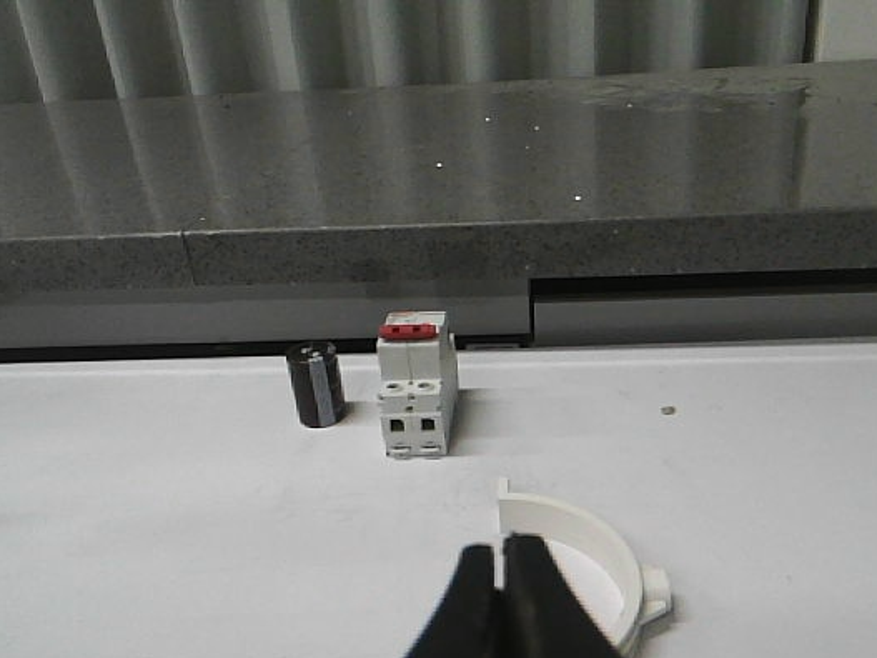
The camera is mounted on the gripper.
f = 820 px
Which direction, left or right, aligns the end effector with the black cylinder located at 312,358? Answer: left
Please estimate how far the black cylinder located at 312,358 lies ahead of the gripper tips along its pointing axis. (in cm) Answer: 36.2 cm
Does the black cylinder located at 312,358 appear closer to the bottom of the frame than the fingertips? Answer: no
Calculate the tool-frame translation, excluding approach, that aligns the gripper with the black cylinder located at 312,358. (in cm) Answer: 11.4 cm to the left, 8.8 cm down
